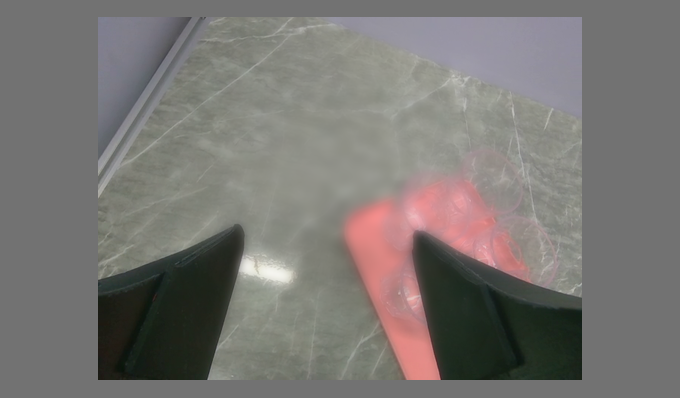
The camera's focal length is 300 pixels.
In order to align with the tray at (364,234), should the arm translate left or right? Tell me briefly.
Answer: The tray at (364,234)? right.
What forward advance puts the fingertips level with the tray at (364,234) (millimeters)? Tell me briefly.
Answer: 133 mm from the fingertips.
